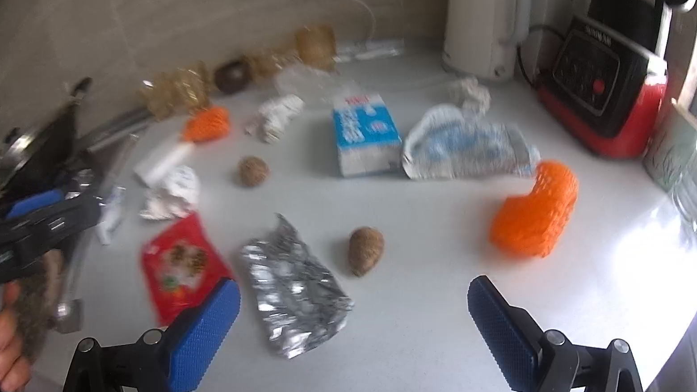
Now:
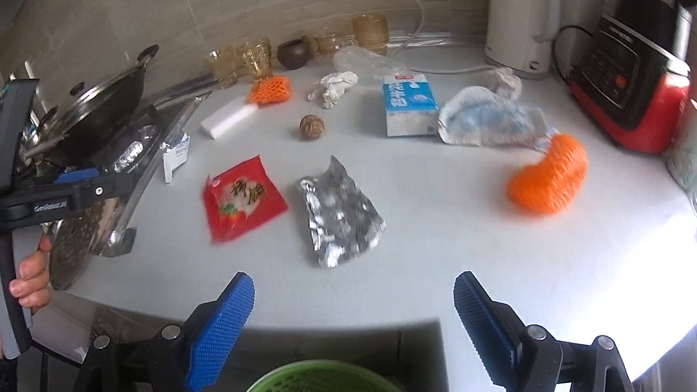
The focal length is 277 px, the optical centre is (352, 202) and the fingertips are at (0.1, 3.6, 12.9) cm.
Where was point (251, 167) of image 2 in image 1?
[190, 227]
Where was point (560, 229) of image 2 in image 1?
[551, 270]
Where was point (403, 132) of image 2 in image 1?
[360, 169]
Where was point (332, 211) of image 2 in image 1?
[287, 283]
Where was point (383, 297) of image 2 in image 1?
[361, 386]
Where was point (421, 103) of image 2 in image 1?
[380, 135]
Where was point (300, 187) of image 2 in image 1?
[246, 255]
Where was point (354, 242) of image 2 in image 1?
[319, 326]
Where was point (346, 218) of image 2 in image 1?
[305, 292]
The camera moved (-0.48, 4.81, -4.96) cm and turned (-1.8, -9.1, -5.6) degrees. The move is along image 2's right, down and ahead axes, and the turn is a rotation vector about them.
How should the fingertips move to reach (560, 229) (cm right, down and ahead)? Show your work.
In image 1: (551, 270)
Lens distortion: too large to triangulate
Depth ≈ 22.1 cm
Right of the camera ≈ 21.1 cm
Down from the camera ≈ 2.7 cm
Offset = (right, down, depth) - fingertips = (21.1, 2.7, 22.1) - (0.1, 3.6, 12.9) = (21.0, -0.9, 9.2) cm
Between the fingers? no
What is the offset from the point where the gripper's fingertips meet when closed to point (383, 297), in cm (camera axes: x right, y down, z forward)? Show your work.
In image 1: (361, 386)
Lens distortion: too large to triangulate
Depth ≈ 21.4 cm
Right of the camera ≈ 2.5 cm
Down from the camera ≈ 7.7 cm
Offset = (right, down, depth) - fingertips = (2.5, 7.7, 21.4) - (0.1, 3.6, 12.9) = (2.4, 4.1, 8.5) cm
Between the fingers? no
